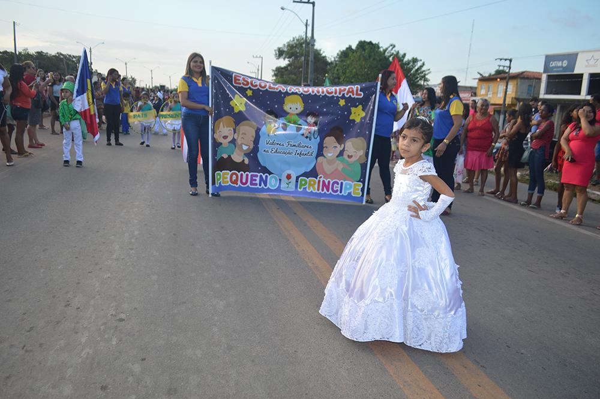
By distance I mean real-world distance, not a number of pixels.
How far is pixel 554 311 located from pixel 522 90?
6687 centimetres

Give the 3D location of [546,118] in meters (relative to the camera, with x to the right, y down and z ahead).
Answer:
(4.74, -1.56, 8.41)

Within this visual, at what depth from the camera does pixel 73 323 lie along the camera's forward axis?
10.2ft

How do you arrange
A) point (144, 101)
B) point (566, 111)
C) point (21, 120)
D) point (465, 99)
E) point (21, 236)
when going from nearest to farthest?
point (21, 236) < point (566, 111) < point (21, 120) < point (144, 101) < point (465, 99)

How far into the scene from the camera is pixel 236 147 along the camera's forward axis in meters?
7.25

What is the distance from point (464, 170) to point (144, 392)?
9.72m

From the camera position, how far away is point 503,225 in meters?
6.87

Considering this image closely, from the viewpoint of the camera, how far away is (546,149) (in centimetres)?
848

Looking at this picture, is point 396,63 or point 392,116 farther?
point 396,63

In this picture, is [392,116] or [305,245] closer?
[305,245]

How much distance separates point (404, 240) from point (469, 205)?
5.63m

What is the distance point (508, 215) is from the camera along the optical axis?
7.63 metres

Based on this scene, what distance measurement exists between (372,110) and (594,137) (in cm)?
348

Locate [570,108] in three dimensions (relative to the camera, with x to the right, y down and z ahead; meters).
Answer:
(4.71, -1.58, 7.64)

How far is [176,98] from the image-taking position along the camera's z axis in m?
13.9

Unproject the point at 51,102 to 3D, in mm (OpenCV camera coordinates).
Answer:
(-8191, -3209, 14461)

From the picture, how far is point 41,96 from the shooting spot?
39.9 ft

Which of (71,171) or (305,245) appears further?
(71,171)

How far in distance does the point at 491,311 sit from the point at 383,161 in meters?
4.02

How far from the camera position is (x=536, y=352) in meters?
3.17

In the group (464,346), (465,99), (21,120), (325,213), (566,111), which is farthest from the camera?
(465,99)

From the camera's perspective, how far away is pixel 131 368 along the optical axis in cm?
266

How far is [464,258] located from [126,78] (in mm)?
16855
